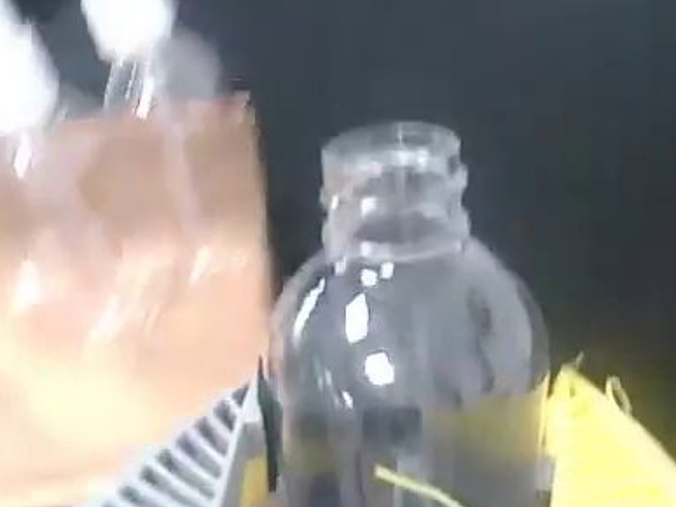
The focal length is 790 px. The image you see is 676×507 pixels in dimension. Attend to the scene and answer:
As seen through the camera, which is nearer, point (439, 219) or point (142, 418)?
point (439, 219)

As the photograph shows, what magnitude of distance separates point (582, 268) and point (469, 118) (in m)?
0.11

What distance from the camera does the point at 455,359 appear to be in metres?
0.11

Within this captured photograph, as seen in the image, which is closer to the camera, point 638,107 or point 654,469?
point 654,469

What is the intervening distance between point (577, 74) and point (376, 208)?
0.34 meters

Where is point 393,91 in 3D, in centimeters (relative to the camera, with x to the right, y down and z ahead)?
(2.9, -8.4, 41.5)

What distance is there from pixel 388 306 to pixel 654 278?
25.2 cm

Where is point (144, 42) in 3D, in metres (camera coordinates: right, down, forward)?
(-0.057, -0.062, 0.240)

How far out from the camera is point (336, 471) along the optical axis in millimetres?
112

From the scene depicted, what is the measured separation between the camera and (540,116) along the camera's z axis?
39.5 cm

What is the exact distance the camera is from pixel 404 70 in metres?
0.42

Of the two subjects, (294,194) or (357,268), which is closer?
(357,268)

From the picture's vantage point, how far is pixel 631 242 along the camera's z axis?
34.0cm

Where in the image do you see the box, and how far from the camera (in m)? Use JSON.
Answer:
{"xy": [30, 364], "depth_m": 0.323}

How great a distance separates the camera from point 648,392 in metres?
0.29

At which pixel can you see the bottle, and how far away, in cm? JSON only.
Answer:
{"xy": [404, 364], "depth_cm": 10.6}

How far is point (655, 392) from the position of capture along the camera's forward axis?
294 millimetres

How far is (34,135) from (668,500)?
213 millimetres

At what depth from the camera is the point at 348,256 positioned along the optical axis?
0.11 m
